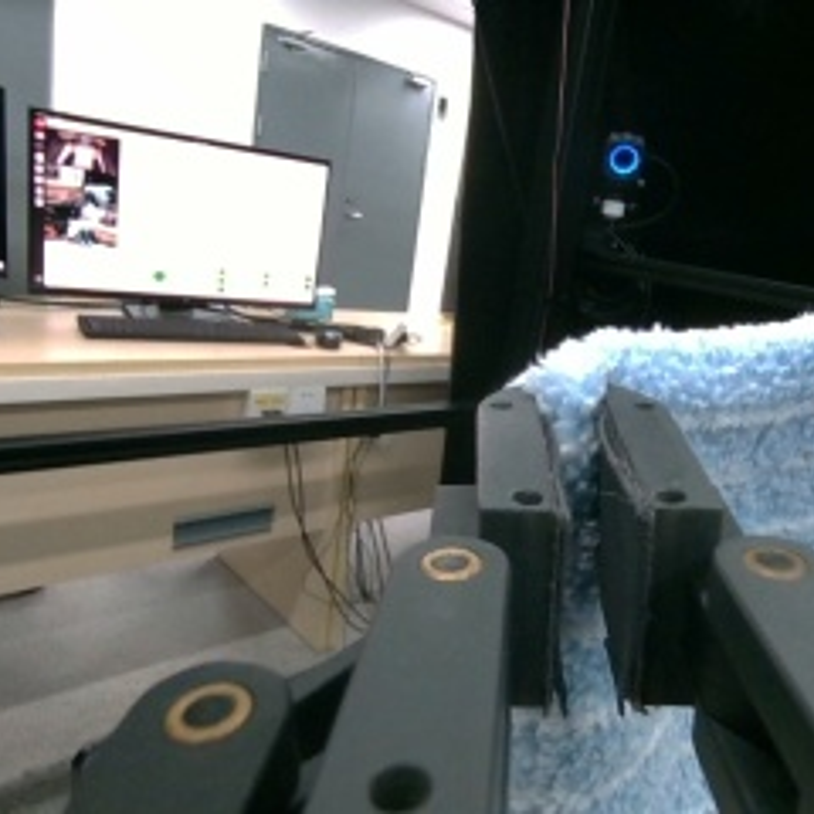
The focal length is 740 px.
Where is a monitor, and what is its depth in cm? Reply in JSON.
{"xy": [174, 218], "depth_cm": 158.7}
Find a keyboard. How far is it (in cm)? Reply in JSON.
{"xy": [96, 327], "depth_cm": 142.2}
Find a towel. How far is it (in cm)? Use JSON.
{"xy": [802, 398], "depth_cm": 14.7}
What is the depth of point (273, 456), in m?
1.55
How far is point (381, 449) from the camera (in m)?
1.73
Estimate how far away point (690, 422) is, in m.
0.13
